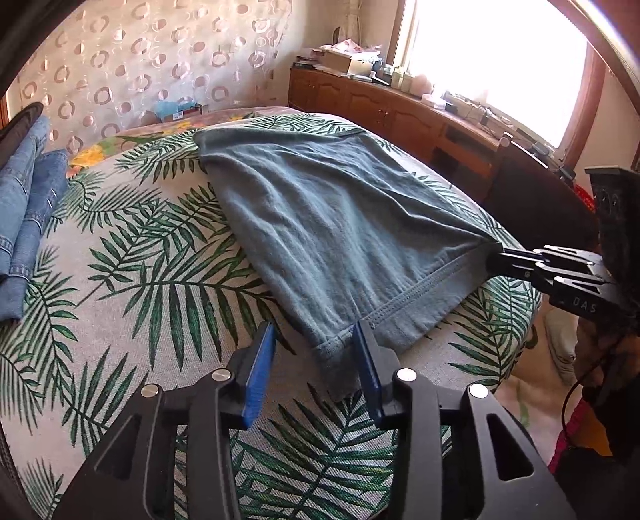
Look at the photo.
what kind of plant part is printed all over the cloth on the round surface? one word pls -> leaves
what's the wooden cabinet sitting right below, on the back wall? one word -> window
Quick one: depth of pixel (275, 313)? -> approx. 134 millimeters
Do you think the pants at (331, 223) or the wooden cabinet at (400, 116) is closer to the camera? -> the pants
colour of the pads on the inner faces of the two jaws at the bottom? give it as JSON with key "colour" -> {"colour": "blue"}
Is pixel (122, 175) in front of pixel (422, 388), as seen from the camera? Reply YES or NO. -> NO
